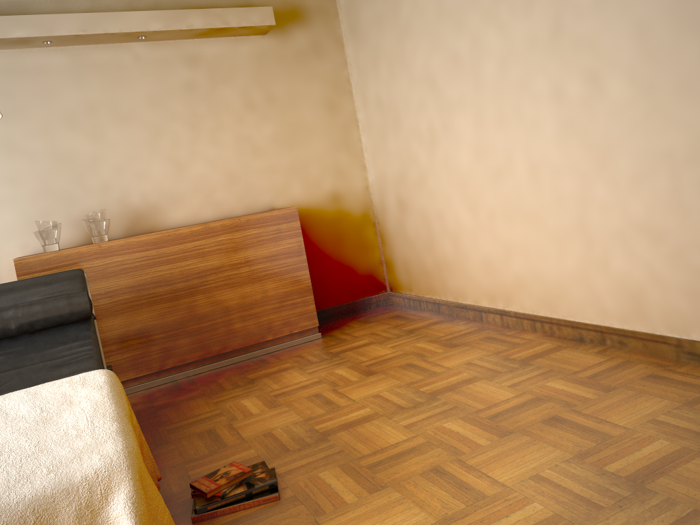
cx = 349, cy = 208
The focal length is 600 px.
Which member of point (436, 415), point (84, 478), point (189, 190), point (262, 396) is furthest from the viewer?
point (189, 190)

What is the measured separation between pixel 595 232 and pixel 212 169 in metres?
2.56

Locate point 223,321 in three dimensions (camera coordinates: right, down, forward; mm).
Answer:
(-789, 706, 3756)

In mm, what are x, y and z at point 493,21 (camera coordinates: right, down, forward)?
(751, -978, 3164)

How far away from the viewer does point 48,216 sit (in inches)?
148

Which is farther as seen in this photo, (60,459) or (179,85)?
(179,85)

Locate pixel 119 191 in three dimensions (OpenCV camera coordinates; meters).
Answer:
(-1.51, -0.11, 3.95)

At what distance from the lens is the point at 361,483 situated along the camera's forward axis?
1.96 metres

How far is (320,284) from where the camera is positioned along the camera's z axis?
4.52 meters

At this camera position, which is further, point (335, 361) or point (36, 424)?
point (335, 361)

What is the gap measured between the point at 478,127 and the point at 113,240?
2200 mm

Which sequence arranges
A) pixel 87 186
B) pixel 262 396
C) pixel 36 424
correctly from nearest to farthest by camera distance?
pixel 36 424 → pixel 262 396 → pixel 87 186

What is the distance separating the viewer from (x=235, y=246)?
12.5 ft

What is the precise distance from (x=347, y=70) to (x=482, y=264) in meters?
1.95

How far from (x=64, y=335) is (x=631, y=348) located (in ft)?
8.38

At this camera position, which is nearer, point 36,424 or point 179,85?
point 36,424

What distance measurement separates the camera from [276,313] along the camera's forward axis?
3.90 m

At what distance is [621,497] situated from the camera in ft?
5.34

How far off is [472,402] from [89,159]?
2821mm

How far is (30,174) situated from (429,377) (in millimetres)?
2707

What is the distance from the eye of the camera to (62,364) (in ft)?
8.40

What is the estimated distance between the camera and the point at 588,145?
275 centimetres

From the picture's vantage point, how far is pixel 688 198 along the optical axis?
236cm
